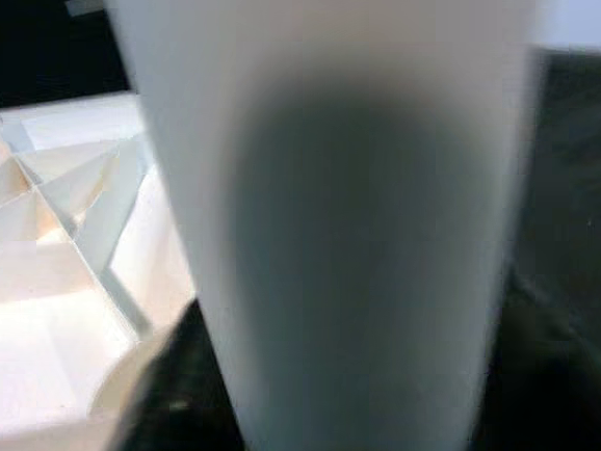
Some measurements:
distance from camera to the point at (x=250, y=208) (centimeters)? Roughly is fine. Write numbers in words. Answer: five centimetres
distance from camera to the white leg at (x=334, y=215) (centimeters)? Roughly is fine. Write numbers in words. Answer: five centimetres
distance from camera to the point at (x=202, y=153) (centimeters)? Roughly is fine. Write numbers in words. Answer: five centimetres
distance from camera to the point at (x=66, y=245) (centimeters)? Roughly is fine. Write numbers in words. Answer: twenty-five centimetres
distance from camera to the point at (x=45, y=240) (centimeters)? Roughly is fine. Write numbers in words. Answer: twenty-six centimetres
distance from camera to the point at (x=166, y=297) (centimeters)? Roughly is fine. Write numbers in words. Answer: twenty-one centimetres
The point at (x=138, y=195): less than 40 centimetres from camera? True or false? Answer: true
